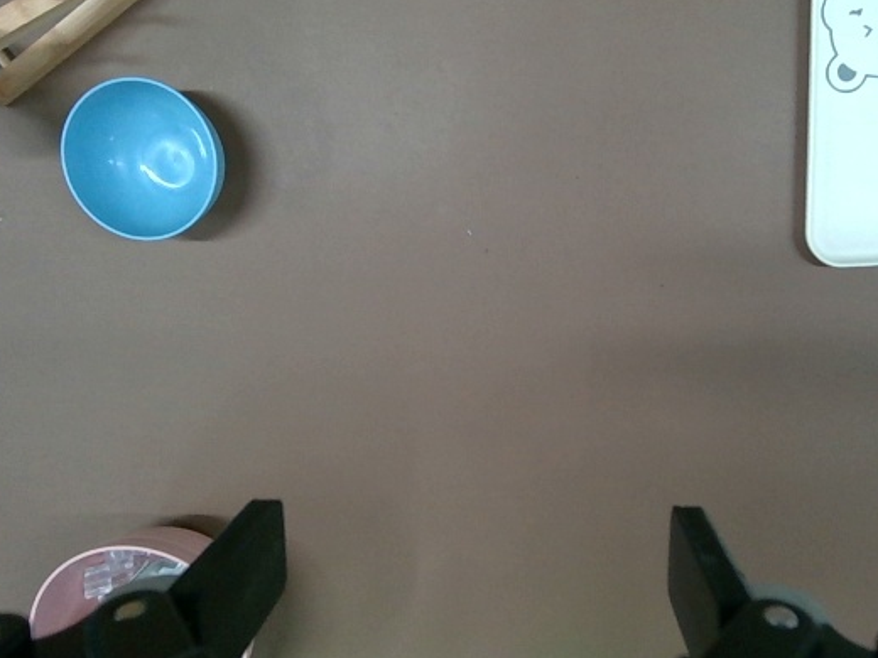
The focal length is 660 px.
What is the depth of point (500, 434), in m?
0.638
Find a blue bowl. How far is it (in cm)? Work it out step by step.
Pixel: (140, 151)
Edges: (86, 213), (193, 105)
Span in pixels = √((193 − 86)² + (213 − 105)²) = 152 px
Actual span ≈ 13.5 cm
Depth = focal length × actual span / span in pixels = 660 × 13.5 / 152 = 58.6 cm
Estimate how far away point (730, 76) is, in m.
0.576
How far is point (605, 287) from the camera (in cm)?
61.1
